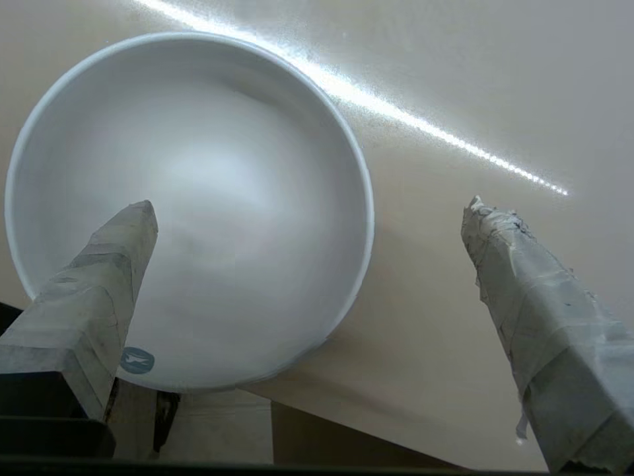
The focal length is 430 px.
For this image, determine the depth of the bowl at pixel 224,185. 185mm
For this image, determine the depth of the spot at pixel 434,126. 200mm
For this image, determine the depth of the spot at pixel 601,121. 211mm
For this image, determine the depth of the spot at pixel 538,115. 206mm
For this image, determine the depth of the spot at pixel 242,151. 177mm
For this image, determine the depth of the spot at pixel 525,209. 215mm
